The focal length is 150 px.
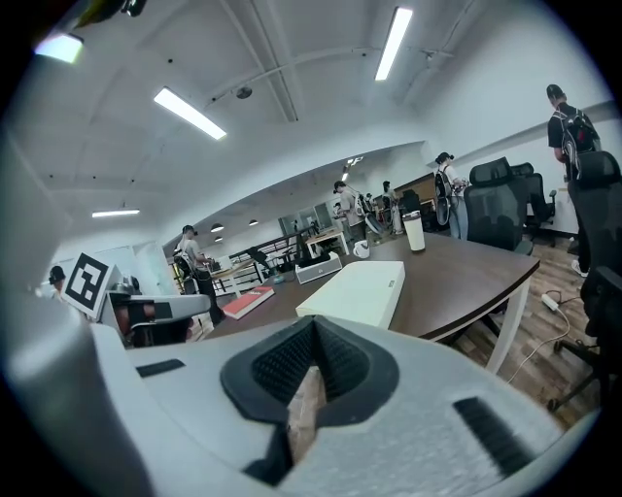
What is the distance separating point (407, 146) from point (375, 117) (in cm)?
96.7

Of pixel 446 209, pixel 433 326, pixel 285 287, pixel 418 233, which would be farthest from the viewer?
pixel 446 209

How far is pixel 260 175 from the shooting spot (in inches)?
114.57

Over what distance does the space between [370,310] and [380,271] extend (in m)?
0.202

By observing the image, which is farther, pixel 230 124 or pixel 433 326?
pixel 230 124

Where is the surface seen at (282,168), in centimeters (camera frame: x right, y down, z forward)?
(-63.6, -159.1, 285.5)

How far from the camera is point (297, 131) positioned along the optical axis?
2679 mm

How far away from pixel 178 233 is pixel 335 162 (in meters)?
4.563

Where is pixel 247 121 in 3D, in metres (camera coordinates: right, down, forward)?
(-1.369, -2.568, 2.396)

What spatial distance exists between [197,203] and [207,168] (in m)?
0.922

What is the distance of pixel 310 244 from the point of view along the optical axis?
294.0 centimetres

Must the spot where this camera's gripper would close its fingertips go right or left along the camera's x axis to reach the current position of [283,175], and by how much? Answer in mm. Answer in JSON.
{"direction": "left", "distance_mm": 605}

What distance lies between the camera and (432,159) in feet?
7.811

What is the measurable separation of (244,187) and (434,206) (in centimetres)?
459.9

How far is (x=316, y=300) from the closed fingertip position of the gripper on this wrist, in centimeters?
33.8

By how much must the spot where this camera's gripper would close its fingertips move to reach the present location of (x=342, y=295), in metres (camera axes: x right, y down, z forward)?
(0.095, 0.098, 0.301)

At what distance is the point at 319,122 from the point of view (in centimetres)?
260.3

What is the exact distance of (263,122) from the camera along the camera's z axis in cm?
259.4

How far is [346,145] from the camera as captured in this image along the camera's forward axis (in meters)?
2.636

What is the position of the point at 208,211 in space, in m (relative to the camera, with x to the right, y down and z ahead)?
(-2.578, -0.808, 3.141)

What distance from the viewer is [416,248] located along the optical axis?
612 millimetres

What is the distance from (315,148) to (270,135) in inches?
41.63

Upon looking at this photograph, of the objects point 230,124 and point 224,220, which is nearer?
point 230,124

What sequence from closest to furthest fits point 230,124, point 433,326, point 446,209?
1. point 433,326
2. point 446,209
3. point 230,124

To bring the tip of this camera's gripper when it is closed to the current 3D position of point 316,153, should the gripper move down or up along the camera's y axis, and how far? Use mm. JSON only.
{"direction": "up", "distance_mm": 1908}

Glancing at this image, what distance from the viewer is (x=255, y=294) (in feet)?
2.387

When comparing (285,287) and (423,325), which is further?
(285,287)
